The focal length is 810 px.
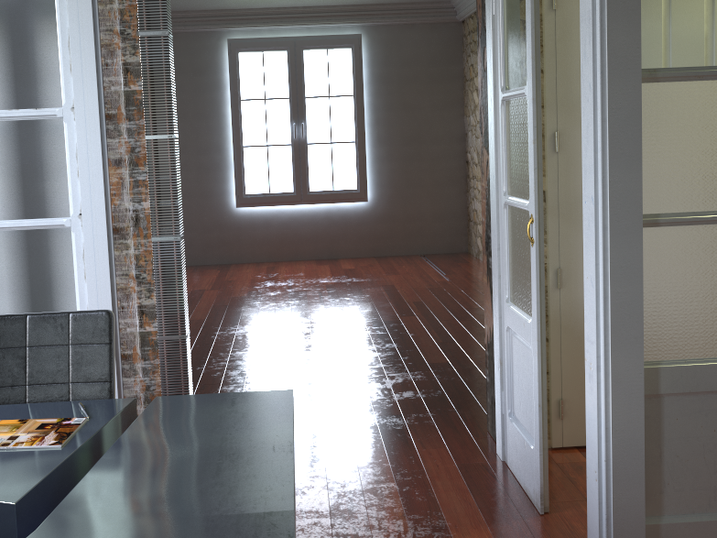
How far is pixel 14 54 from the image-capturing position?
337 centimetres

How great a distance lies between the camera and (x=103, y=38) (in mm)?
3043

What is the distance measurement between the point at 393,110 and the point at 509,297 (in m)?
6.52

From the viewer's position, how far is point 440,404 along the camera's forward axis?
4.46 metres

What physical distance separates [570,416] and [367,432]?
3.21 ft

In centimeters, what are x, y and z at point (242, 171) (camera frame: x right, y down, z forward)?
(-138, -115, 952)

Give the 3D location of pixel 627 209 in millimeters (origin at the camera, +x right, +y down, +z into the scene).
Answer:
(770, -172, 2348)

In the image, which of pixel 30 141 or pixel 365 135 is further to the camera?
pixel 365 135

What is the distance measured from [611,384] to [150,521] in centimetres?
138

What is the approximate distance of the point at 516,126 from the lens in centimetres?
319

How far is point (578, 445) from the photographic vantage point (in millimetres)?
3791

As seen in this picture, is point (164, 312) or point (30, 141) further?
point (30, 141)

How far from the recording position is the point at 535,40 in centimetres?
290

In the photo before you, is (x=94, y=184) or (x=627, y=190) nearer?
(x=627, y=190)

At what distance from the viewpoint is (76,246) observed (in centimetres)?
317

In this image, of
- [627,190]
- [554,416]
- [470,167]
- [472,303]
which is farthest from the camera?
[470,167]

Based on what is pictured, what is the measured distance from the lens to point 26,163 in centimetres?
344

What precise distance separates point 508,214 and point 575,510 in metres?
1.18

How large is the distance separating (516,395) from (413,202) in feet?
21.5

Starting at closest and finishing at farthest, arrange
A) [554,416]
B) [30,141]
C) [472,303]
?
[30,141]
[554,416]
[472,303]

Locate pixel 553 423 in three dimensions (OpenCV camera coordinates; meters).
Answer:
(0.88, 0.70, 3.77)

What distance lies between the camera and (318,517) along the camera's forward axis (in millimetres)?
3199

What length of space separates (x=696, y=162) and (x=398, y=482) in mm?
1805
